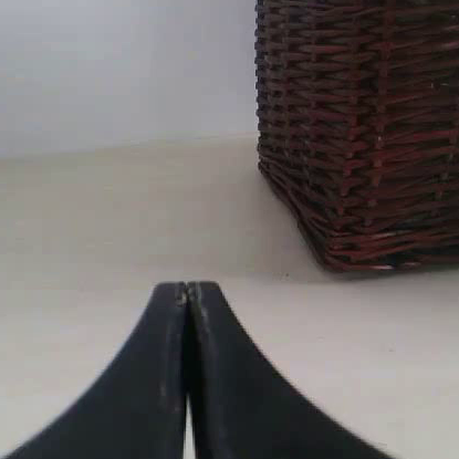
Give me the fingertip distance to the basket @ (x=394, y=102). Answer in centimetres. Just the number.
28.9
